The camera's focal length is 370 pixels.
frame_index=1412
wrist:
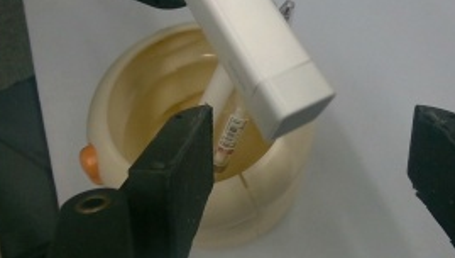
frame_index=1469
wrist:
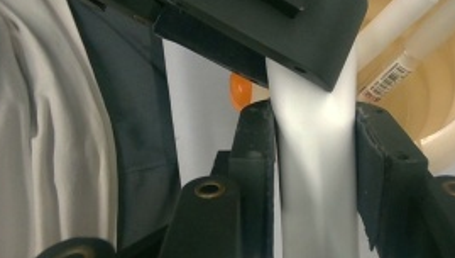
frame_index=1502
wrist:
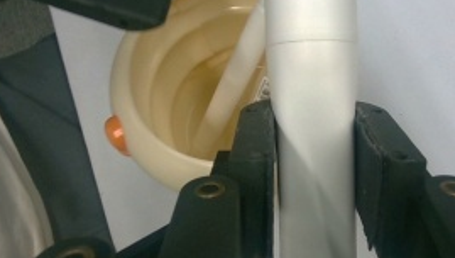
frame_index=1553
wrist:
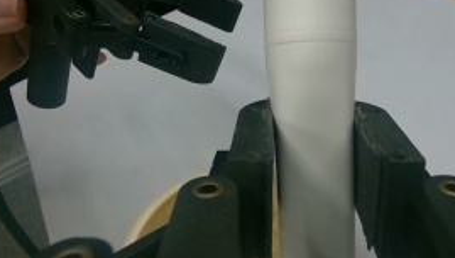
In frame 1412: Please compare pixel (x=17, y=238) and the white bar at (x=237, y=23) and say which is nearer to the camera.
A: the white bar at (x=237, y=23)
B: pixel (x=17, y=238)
A

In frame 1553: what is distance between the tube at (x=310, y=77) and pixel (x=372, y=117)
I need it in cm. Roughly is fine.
2 cm

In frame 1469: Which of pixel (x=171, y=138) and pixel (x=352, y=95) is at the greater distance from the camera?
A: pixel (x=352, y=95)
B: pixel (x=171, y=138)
B

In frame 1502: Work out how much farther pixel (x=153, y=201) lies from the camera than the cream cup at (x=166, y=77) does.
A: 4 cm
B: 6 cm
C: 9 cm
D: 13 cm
A

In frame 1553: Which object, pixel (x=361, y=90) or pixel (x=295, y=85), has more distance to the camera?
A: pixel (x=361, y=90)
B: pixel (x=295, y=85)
A

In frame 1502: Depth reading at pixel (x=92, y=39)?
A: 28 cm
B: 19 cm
A

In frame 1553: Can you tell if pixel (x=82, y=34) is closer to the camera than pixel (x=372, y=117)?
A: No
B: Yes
A

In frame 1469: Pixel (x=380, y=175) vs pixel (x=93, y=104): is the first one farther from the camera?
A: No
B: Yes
A

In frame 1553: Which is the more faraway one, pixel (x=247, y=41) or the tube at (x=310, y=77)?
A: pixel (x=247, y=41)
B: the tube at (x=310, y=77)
A

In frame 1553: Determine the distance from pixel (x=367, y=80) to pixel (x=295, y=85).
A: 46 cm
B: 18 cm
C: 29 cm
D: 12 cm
C

